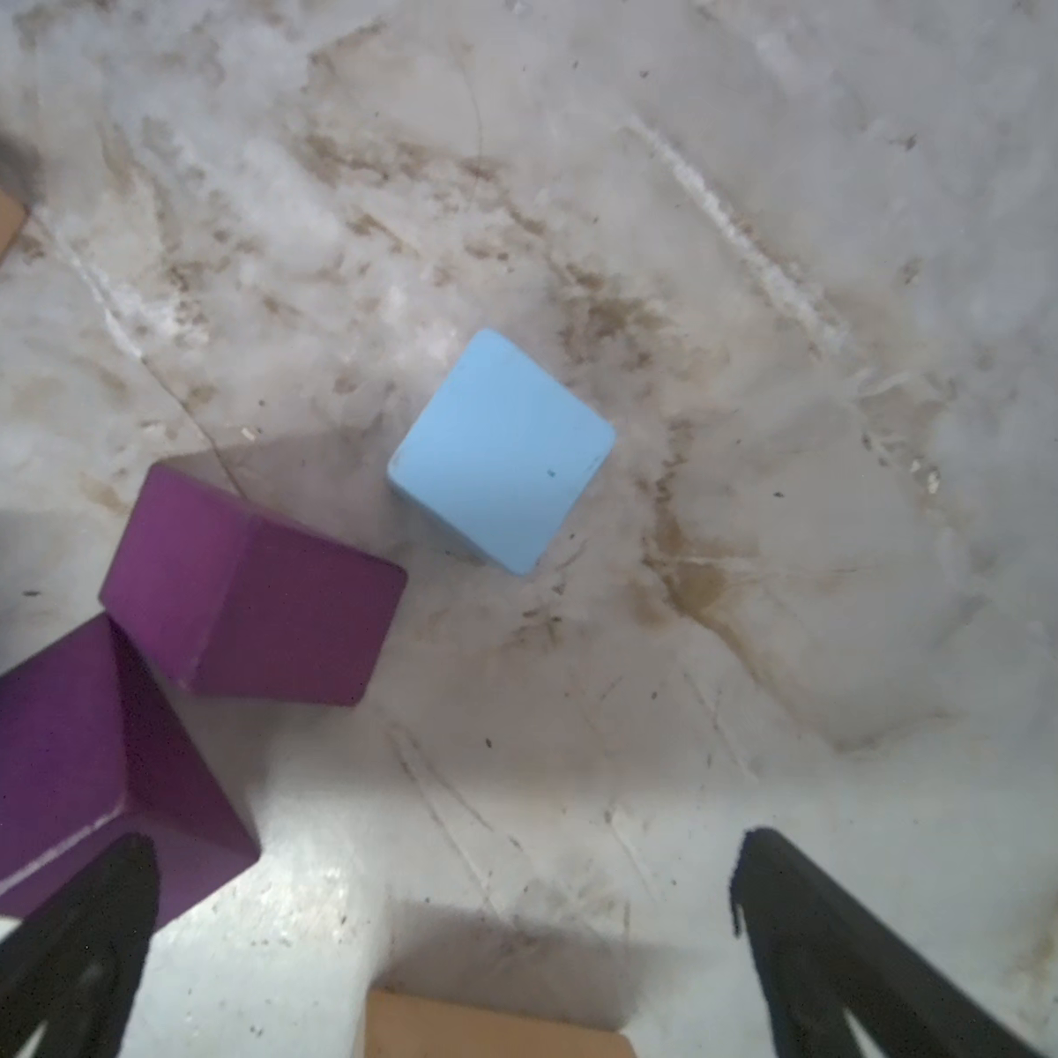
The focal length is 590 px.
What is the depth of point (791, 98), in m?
0.14
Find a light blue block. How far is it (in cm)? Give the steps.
Position in the image: (505, 446)
Opposite edges: (451, 528), (553, 378)
Span in the image = √((553 − 451)² + (528 − 378)²) = 181 px
Actual span ≈ 3.0 cm
Depth = focal length × actual span ÷ span in the image = 590 × 3.0 ÷ 181 = 9.8 cm
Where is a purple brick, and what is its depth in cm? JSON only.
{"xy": [94, 769], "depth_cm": 10.1}
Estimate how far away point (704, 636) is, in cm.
13.6
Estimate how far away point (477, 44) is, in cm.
13.0
